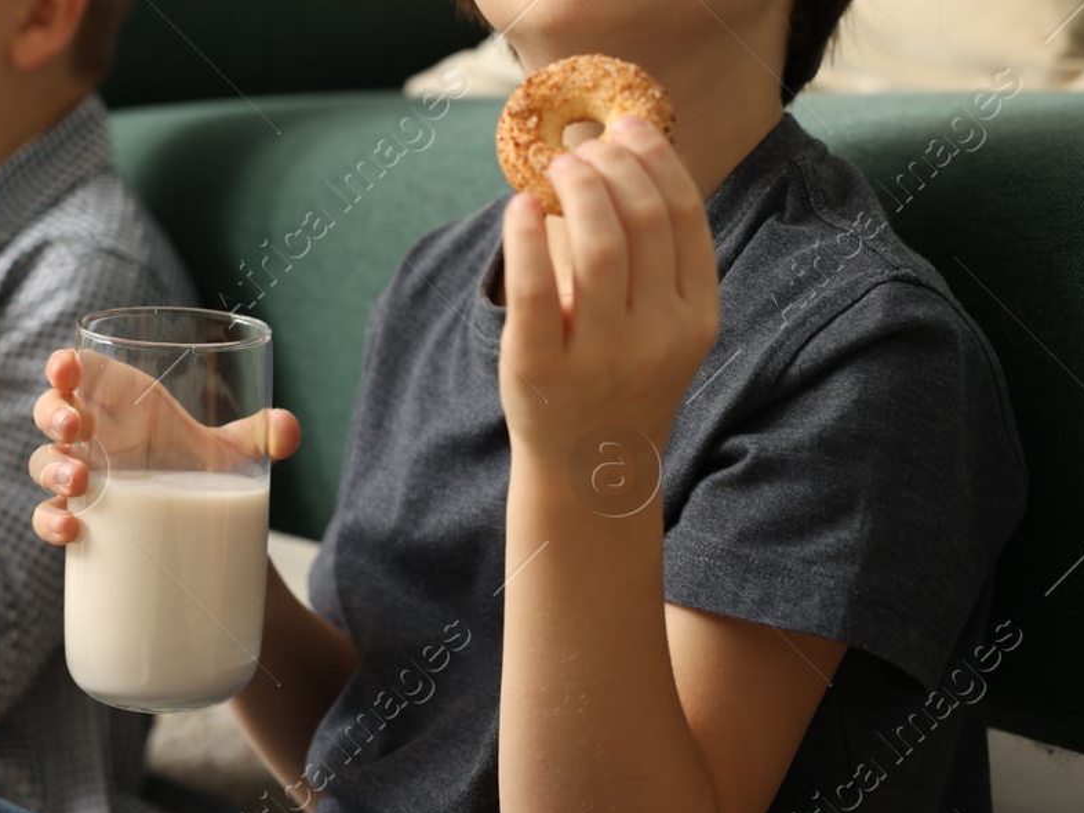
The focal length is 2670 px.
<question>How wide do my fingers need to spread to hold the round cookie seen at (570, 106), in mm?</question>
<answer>56 mm</answer>
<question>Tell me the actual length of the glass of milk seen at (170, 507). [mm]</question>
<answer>147 mm</answer>
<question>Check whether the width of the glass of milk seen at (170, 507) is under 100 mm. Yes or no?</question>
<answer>Yes</answer>
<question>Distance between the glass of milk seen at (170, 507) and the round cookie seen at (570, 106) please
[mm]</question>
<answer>214 mm</answer>
